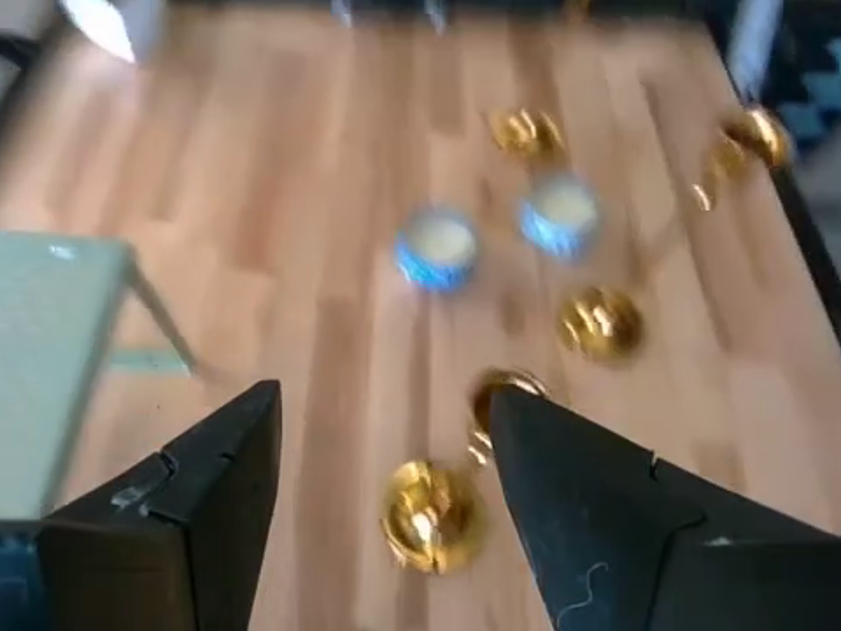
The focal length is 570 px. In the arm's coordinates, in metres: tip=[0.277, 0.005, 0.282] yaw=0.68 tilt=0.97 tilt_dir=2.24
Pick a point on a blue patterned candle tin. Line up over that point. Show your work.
Blue patterned candle tin: pixel (437, 242)
Spot straight below the gripper: (352, 627)
Error right in the picture ≈ 0.068 m
Error up in the picture ≈ 0.262 m
Picture right, in the arm's axes = (cos(yaw), sin(yaw)) = (cos(0.68), sin(0.68)) = (0.778, 0.629)
Picture up, in the arm's axes = (-sin(yaw), cos(yaw)) = (-0.629, 0.778)
Move = error right × picture right + error up × picture up = 0.068 × (0.778, 0.629) + 0.262 × (-0.629, 0.778) = (-0.112, 0.247) m
Goal = tip + move = (0.277, 0.005) + (-0.112, 0.247) = (0.165, 0.252) m
Length of the move = √((-0.112)² + 0.247²) = 0.271 m
Lined up before moving (within 0.02 m)? 0.271 ≥ 0.02, so no
